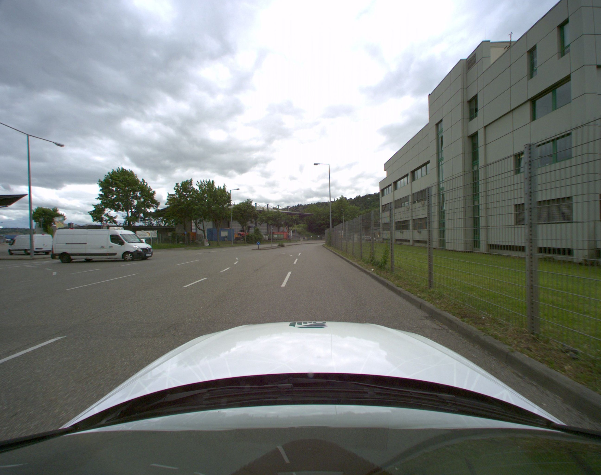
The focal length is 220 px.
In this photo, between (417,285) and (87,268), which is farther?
(87,268)

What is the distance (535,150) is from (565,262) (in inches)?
731

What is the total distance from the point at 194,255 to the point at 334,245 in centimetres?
1413

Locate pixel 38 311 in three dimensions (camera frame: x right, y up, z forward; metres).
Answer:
(-5.73, -1.60, 4.84)

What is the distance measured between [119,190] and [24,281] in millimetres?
36899

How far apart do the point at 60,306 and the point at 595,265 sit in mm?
23778

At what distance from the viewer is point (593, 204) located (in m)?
16.4

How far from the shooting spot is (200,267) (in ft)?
38.3

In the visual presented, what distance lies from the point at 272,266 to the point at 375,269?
5.13 metres

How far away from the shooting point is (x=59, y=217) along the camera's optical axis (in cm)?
6581

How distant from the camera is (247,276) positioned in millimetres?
8749

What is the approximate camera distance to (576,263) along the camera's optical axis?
45.8 feet

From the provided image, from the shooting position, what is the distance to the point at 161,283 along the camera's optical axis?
7.69m

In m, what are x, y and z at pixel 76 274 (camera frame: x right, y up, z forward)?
(-10.15, -1.69, 10.00)

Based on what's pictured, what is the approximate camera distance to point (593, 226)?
1328 centimetres

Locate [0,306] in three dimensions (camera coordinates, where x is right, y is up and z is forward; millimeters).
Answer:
(-7255, -1655, 5355)

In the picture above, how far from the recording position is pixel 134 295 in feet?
20.1

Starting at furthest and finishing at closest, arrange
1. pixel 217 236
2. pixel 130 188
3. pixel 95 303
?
pixel 217 236 > pixel 130 188 > pixel 95 303

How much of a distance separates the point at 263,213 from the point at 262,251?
125 feet

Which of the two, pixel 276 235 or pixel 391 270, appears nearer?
pixel 391 270

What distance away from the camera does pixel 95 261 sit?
648 inches

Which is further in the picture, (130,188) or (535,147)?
(130,188)

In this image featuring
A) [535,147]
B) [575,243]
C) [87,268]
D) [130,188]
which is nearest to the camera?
[535,147]
